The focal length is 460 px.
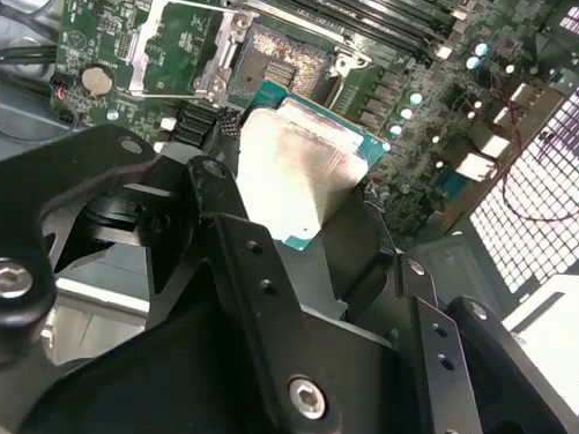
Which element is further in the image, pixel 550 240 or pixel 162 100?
pixel 162 100

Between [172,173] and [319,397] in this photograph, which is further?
[172,173]

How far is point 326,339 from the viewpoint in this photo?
0.085m

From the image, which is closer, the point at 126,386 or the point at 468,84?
the point at 126,386

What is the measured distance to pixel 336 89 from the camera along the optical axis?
31.0cm

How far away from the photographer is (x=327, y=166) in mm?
147

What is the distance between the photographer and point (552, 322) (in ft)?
0.848

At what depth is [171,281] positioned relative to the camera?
0.324 ft

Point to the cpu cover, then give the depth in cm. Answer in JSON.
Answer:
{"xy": [176, 45], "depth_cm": 29.2}

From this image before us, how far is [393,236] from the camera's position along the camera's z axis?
0.393 meters

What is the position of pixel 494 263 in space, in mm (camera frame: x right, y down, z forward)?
(131, 30, 305)

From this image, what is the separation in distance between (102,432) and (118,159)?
0.056 meters

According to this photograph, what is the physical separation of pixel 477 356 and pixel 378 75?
238mm

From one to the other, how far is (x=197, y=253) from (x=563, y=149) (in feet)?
0.867

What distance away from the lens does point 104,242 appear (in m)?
0.104

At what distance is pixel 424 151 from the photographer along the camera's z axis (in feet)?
1.139

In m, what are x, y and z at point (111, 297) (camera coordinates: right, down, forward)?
(-0.087, 0.039, 0.222)
